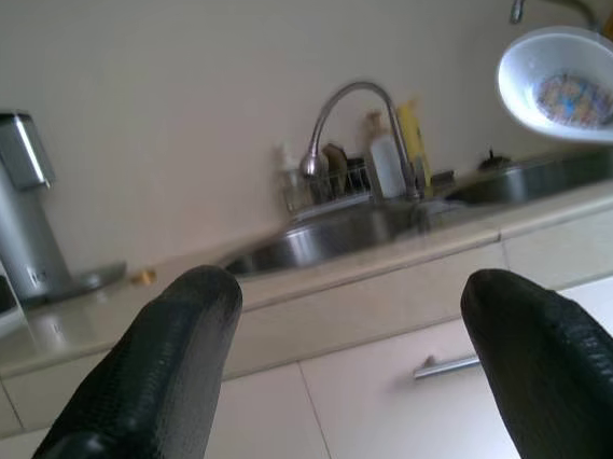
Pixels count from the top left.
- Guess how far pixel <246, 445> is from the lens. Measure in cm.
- It's roughly 51.8 cm from the lens.
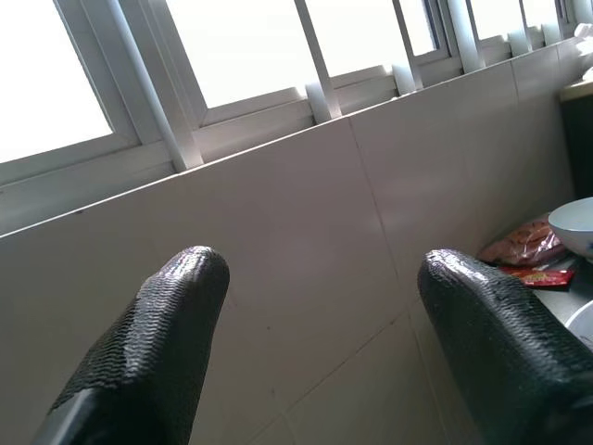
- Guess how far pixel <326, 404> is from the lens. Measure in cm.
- It's roughly 38.8 cm from the lens.
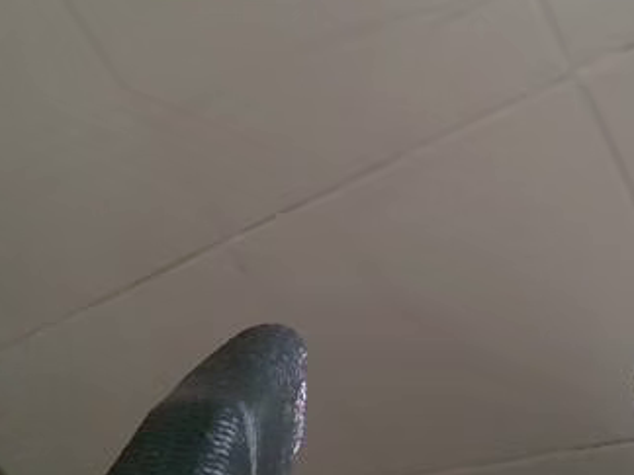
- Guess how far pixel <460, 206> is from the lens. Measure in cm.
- It's roughly 41.0 cm from the lens.
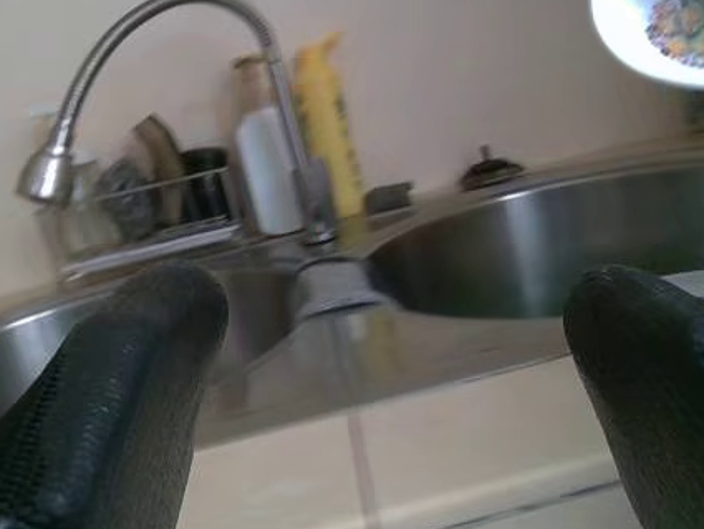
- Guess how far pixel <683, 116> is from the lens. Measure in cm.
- It's roughly 78.7 cm from the lens.
